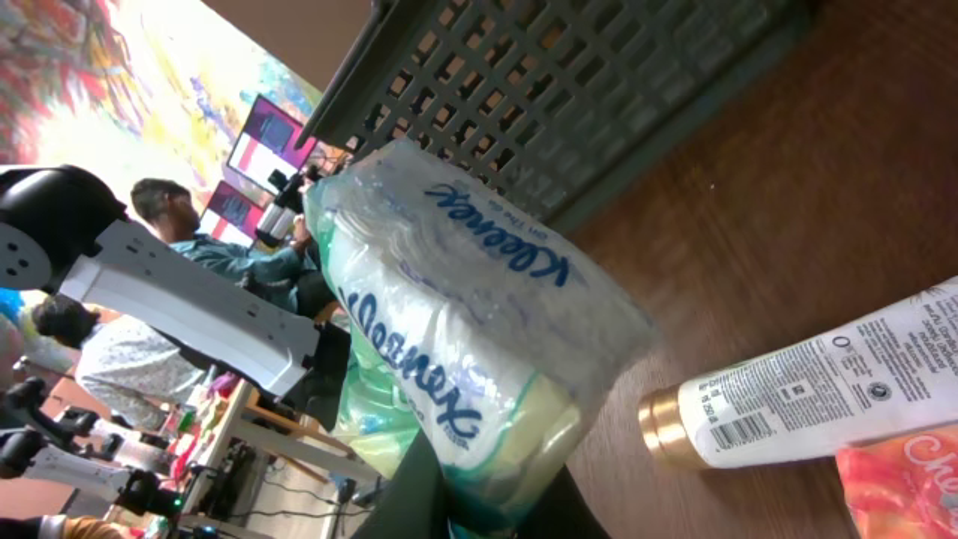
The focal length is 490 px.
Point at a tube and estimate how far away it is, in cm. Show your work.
Location: (853, 388)
Edge pixels: (795, 345), (835, 451)
Span in the image = √((835 - 795)² + (451 - 345)²) = 113 px
Actual span ≈ 5.1 cm
Depth = focal length · actual span / span in the image = 490 · 5.1 / 113 = 22.1 cm
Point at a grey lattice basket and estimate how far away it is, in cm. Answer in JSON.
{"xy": [481, 96], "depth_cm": 40.6}
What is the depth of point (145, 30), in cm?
227.5
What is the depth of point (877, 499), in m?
0.20
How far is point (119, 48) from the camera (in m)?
2.34
